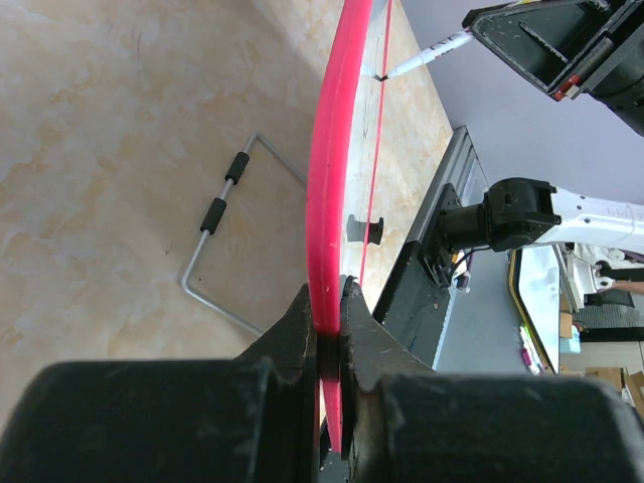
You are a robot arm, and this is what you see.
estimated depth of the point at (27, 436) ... 33 mm.
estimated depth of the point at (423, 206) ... 587 mm.
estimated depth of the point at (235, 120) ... 314 mm.
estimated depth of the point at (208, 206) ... 280 mm.
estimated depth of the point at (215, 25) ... 314 mm.
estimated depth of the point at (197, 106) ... 287 mm.
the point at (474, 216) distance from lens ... 556 mm.
